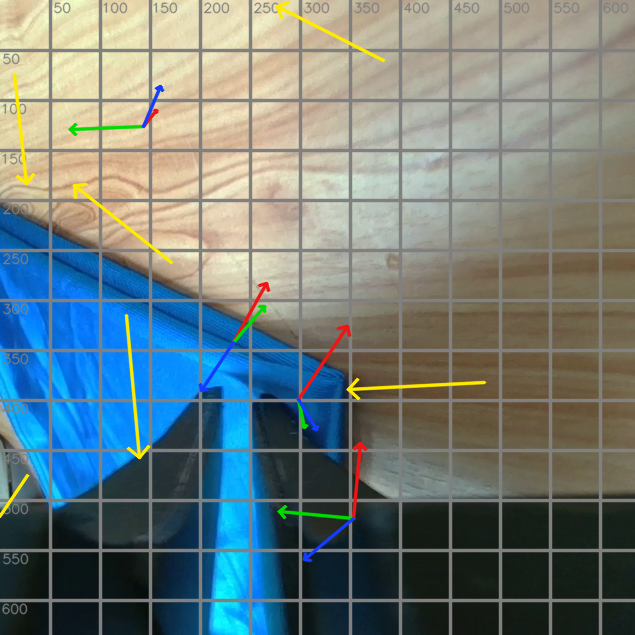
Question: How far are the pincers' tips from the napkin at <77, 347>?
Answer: 10.1 centimetres.

